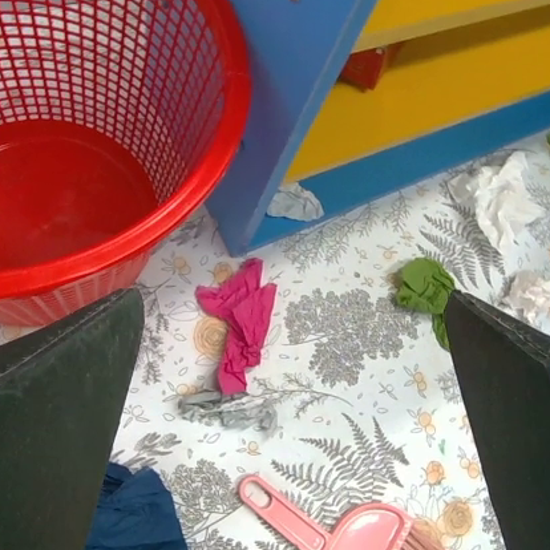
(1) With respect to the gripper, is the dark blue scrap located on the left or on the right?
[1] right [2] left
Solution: [2]
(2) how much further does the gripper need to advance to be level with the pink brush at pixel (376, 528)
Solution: 0.6 centimeters
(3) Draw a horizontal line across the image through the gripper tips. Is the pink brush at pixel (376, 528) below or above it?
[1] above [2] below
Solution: [2]
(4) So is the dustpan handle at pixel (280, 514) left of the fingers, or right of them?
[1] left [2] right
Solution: [1]
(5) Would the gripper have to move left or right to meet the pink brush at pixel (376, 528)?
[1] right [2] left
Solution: [1]
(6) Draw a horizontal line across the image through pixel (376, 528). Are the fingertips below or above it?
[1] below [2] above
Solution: [2]
